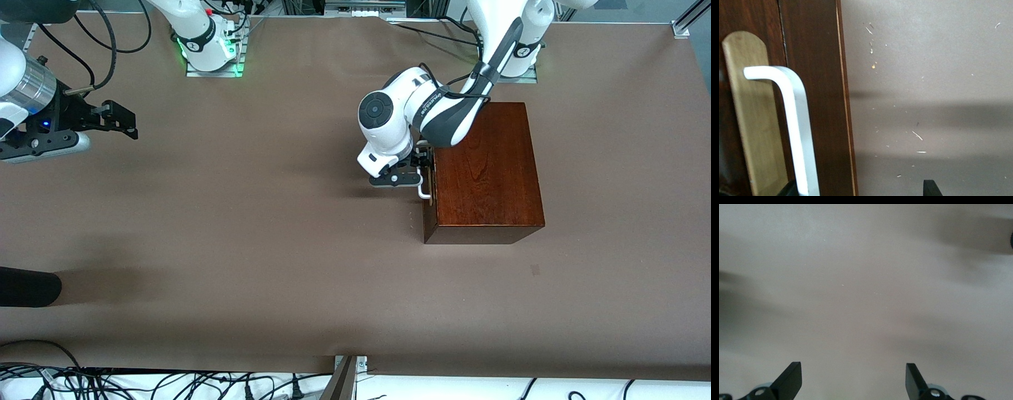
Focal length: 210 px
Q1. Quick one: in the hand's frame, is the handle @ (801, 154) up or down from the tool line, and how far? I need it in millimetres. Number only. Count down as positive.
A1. -39

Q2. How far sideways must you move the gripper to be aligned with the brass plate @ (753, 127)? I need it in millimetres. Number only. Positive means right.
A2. -65

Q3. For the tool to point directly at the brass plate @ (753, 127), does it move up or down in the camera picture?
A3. up

